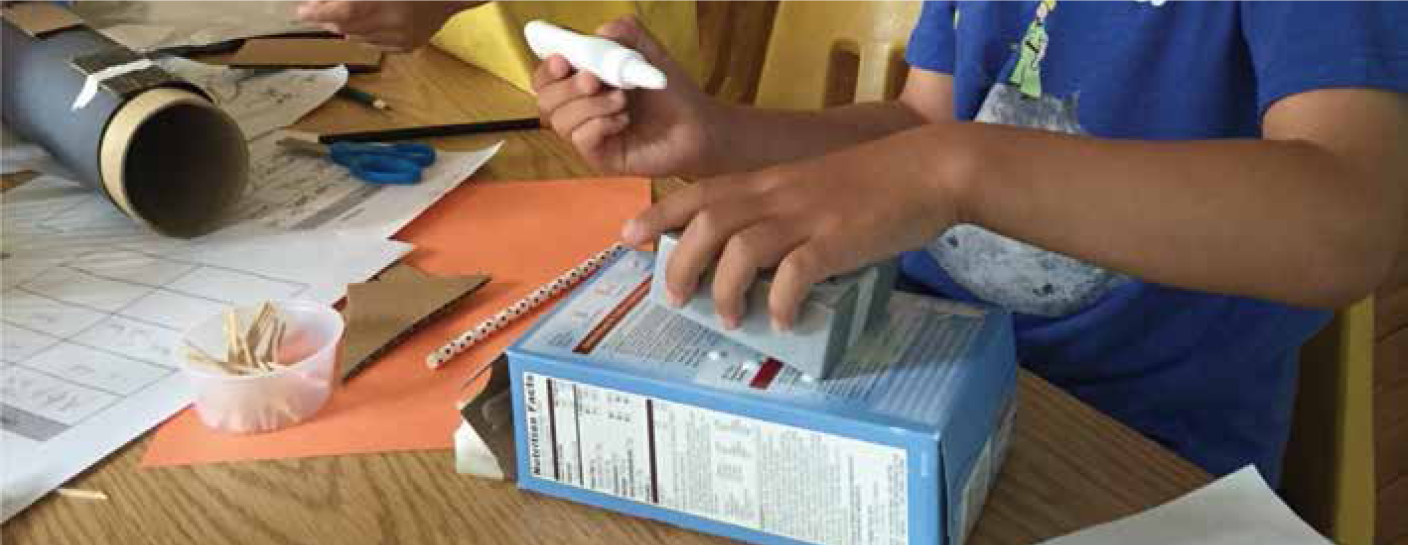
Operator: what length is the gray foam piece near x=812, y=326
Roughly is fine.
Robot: In the real world, the longest dimension of the gray foam piece near x=812, y=326 is about 9 cm.
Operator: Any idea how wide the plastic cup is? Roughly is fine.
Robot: From the image, the width of the plastic cup is estimated at 7 cm.
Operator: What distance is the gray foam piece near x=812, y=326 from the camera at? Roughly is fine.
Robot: The estimated depth of the gray foam piece near x=812, y=326 from the camera is 85 cm.
